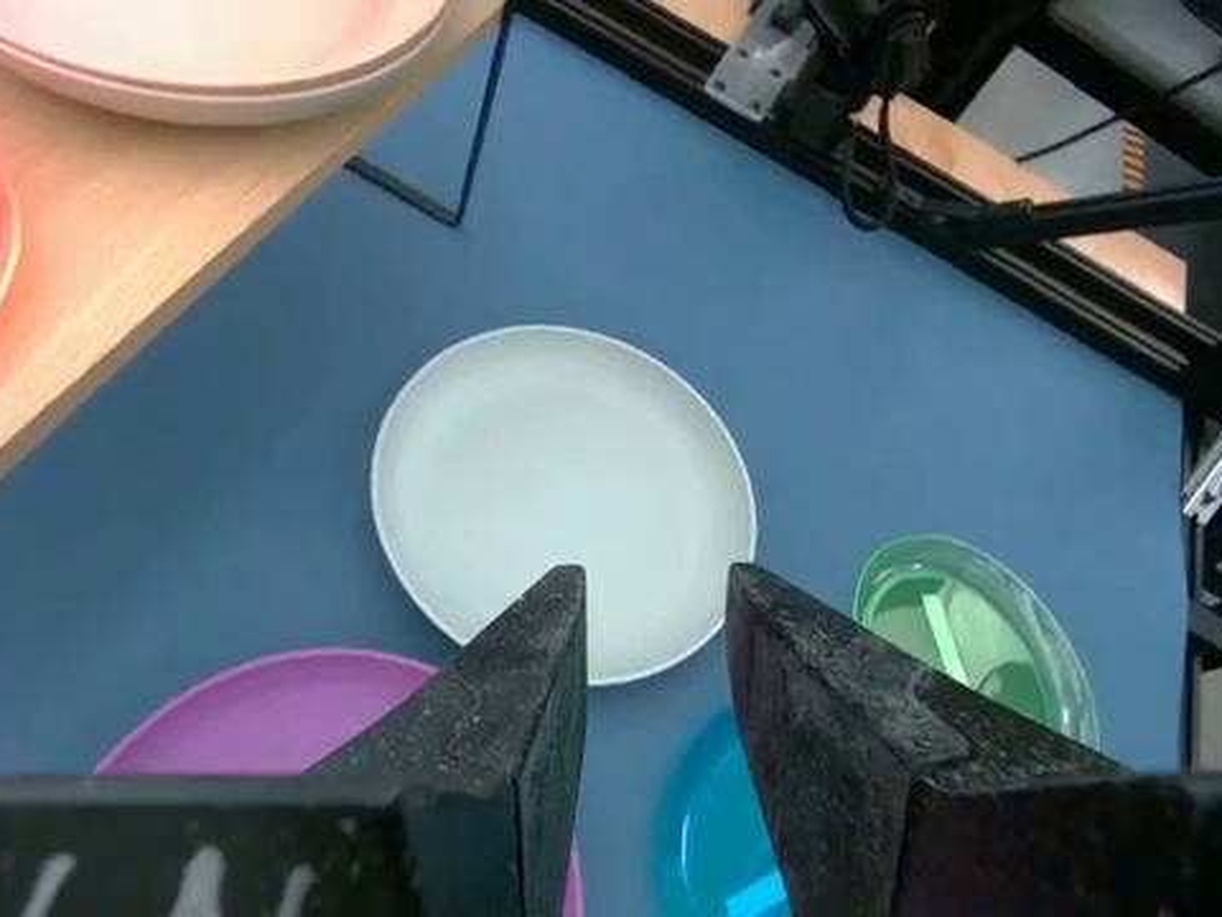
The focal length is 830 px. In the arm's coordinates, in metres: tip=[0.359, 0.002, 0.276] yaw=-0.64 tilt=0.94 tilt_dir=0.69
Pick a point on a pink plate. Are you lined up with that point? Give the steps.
Pink plate: at (271, 714)
Going straight down, the gripper lands at: (413, 854)
Error right in the image: about -0.063 m
Error up in the image: about 0.048 m
Image right, in the arm's axes = (cos(yaw), sin(yaw)) = (cos(-0.64), sin(-0.64)) = (0.802, -0.597)
Image up, in the arm's axes = (-sin(yaw), cos(yaw)) = (0.597, 0.802)
Move = error right * image right + error up * image up = -0.063 * (0.802, -0.597) + 0.048 * (0.597, 0.802) = (-0.022, 0.076) m
Goal = tip + move = (0.359, 0.002) + (-0.022, 0.076) = (0.337, 0.078) m
Length of the move = sqrt((-0.022)^2 + 0.076^2) = 0.079 m
Lined up (within 0.02 m)? 0.079 >= 0.02, so no
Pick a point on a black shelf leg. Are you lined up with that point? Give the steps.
Black shelf leg: at (492, 80)
Going straight down, the gripper lands at: (413, 854)
Error right in the image: about -0.009 m (measured in the arm's xy plane; from this camera angle, the point appears right of the landing spot)
Error up in the image: about 0.394 m
Image right, in the arm's axes = (cos(yaw), sin(yaw)) = (cos(-0.64), sin(-0.64)) = (0.802, -0.597)
Image up, in the arm's axes = (-sin(yaw), cos(yaw)) = (0.597, 0.802)
Move = error right * image right + error up * image up = -0.009 * (0.802, -0.597) + 0.394 * (0.597, 0.802) = (0.228, 0.321) m
Goal = tip + move = (0.359, 0.002) + (0.228, 0.321) = (0.587, 0.323) m
Length of the move = sqrt(0.228^2 + 0.321^2) = 0.394 m
Lined up (within 0.02 m)? 0.394 >= 0.02, so no
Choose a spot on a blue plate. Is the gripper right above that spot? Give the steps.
Blue plate: at (714, 844)
Going straight down, the gripper lands at: (413, 854)
Error right in the image: about 0.128 m
Error up in the image: about 0.008 m
Image right, in the arm's axes = (cos(yaw), sin(yaw)) = (cos(-0.64), sin(-0.64)) = (0.802, -0.597)
Image up, in the arm's axes = (-sin(yaw), cos(yaw)) = (0.597, 0.802)
Move = error right * image right + error up * image up = 0.128 * (0.802, -0.597) + 0.008 * (0.597, 0.802) = (0.107, -0.070) m
Goal = tip + move = (0.359, 0.002) + (0.107, -0.070) = (0.466, -0.068) m
Length of the move = sqrt(0.107^2 + (-0.070)^2) = 0.128 m
Lined up (within 0.02 m)? 0.128 >= 0.02, so no
